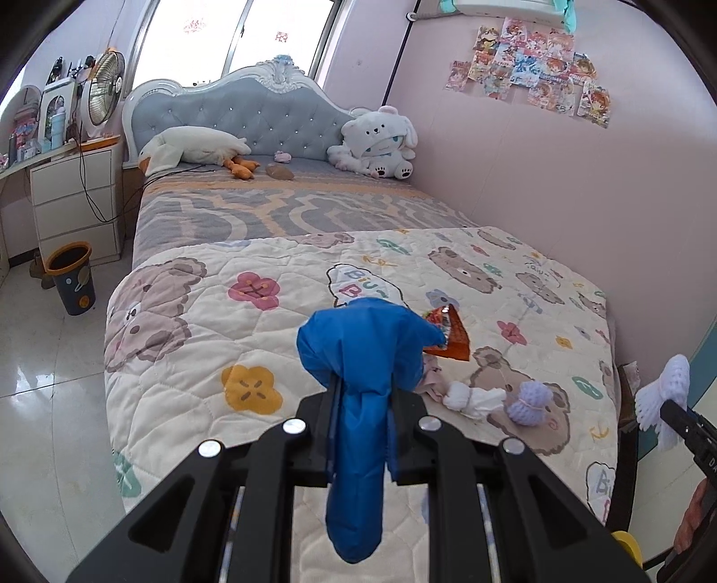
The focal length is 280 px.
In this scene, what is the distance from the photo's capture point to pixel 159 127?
1032 millimetres

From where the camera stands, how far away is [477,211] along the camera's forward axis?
167.6cm

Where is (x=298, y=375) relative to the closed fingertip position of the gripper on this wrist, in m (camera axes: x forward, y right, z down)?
(0.173, -0.069, 0.045)

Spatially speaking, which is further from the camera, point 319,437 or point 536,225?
point 536,225

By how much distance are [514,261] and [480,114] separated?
118.8 cm

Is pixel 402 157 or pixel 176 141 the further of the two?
pixel 402 157

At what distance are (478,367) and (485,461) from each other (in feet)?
1.247

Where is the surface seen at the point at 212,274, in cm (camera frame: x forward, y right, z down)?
(38.9, -23.1, -4.9)

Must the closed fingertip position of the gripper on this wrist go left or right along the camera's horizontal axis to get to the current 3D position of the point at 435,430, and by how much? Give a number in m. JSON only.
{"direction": "right", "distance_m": 0.023}

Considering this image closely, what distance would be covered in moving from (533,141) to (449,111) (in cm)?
69.4

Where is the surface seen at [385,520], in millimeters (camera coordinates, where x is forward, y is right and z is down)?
(188, 23, 189)

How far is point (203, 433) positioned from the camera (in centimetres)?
20.3

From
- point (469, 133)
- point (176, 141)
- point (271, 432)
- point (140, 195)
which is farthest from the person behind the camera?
point (469, 133)

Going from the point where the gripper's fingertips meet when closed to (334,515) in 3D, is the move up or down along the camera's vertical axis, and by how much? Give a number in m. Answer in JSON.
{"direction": "down", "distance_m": 0.042}

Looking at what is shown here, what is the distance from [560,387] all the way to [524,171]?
1493mm

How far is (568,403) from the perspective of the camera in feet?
1.256

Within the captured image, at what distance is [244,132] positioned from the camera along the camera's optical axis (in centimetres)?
141.6

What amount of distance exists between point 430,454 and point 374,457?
24 mm

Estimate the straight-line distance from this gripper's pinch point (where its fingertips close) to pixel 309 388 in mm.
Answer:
182

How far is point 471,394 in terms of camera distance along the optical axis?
31.5cm

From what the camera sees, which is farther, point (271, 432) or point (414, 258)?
point (414, 258)

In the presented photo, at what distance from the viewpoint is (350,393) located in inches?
3.76

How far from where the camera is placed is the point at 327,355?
0.346 ft

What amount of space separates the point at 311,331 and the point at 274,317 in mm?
270

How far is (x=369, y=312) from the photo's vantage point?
116 mm

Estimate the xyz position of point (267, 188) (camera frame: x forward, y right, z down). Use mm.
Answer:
(1008, -373, -478)

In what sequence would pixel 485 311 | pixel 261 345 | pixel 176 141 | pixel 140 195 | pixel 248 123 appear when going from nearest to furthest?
pixel 261 345, pixel 485 311, pixel 176 141, pixel 140 195, pixel 248 123
